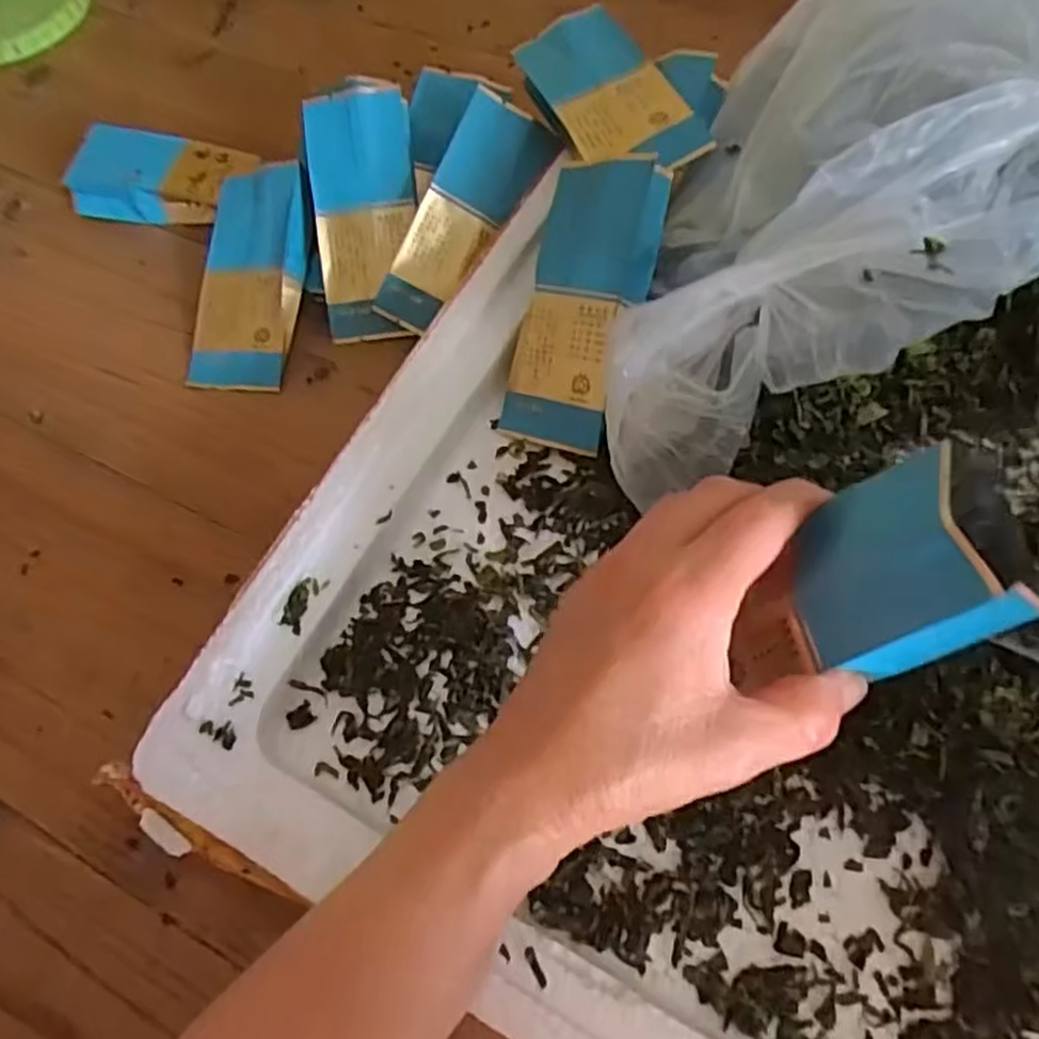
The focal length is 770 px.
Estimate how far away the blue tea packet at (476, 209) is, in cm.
40.5
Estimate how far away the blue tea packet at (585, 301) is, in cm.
34.5
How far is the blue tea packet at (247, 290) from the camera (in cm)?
42.6
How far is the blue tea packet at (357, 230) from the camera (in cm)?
41.7
